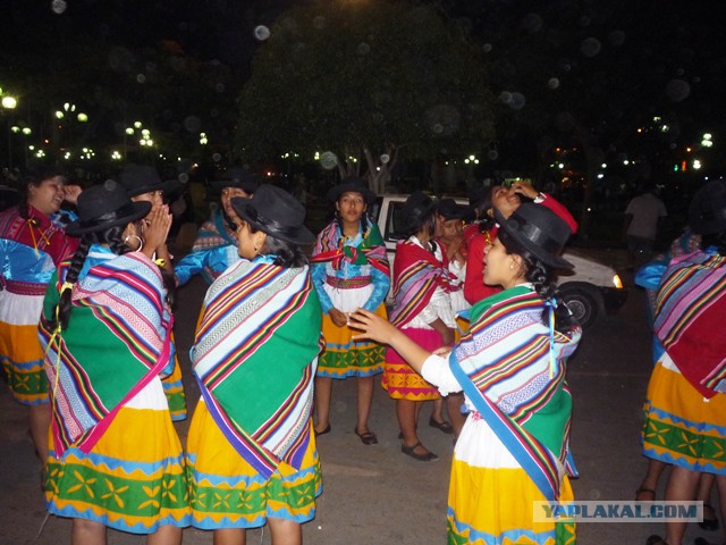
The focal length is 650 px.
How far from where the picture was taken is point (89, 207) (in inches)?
114

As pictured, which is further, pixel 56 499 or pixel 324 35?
pixel 324 35

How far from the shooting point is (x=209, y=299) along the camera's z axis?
9.14 ft

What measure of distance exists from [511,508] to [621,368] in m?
5.50

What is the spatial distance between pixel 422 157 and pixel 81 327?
10175mm

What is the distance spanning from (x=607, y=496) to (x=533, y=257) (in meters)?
2.69

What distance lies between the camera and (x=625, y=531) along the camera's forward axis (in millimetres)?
4062

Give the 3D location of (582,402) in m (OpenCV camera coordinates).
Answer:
(2.14, 1.26, 6.32)

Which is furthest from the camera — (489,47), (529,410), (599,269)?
(489,47)

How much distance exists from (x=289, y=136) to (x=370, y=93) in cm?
181

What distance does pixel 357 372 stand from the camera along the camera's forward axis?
5.16 m

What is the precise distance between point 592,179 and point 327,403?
17239 mm

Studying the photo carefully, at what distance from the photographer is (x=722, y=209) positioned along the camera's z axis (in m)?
3.39

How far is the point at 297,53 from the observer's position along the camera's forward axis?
37.5ft

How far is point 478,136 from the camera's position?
39.6 feet

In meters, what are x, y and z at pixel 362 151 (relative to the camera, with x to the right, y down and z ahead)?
(-0.01, -2.61, 14.03)

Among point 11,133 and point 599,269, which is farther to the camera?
point 11,133

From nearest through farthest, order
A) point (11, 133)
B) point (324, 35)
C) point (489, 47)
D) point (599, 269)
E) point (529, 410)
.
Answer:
point (529, 410), point (599, 269), point (324, 35), point (489, 47), point (11, 133)

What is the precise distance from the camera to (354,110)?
11.1 meters

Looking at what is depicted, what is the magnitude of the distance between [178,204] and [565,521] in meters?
5.77

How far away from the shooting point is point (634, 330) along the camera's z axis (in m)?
9.31

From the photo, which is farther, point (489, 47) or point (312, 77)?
point (489, 47)

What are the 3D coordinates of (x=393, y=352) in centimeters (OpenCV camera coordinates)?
(23, 60, 489)
